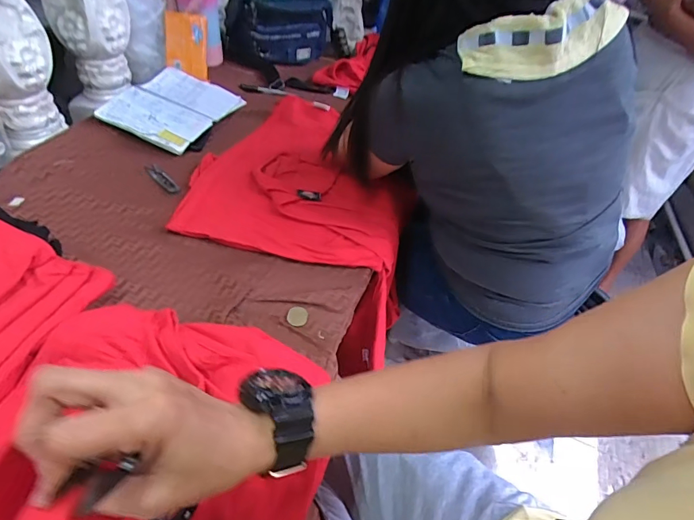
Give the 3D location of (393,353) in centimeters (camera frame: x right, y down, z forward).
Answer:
(14.0, 27.8, 128.2)

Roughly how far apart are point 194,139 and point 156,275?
1.132ft

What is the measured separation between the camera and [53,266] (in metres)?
0.504

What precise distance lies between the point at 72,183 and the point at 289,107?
1.506 ft

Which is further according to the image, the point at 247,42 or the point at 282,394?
the point at 247,42

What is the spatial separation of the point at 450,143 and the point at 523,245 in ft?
0.614

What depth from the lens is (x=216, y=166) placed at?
77.0cm

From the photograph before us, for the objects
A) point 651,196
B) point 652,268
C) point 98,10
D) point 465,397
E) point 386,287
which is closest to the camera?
point 465,397

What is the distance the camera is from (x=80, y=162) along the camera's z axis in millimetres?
749

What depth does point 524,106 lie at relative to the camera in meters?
0.540

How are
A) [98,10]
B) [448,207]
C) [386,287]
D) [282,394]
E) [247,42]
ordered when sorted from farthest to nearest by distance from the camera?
[247,42], [98,10], [386,287], [448,207], [282,394]

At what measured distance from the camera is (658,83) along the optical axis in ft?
3.546

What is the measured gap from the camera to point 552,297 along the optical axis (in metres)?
0.691

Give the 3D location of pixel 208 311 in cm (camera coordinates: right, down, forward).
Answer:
(-17.5, 6.5, 54.3)

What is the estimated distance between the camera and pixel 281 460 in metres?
0.277

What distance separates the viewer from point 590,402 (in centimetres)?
28.2

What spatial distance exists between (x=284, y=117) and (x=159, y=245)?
0.433m

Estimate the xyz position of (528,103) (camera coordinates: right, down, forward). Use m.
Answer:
(0.228, -0.197, 0.540)

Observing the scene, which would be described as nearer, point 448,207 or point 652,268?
point 448,207

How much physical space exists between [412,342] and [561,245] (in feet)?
2.042

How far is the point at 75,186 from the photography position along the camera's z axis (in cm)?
69.8

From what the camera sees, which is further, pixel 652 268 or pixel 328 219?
pixel 652 268

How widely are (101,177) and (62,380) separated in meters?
0.607
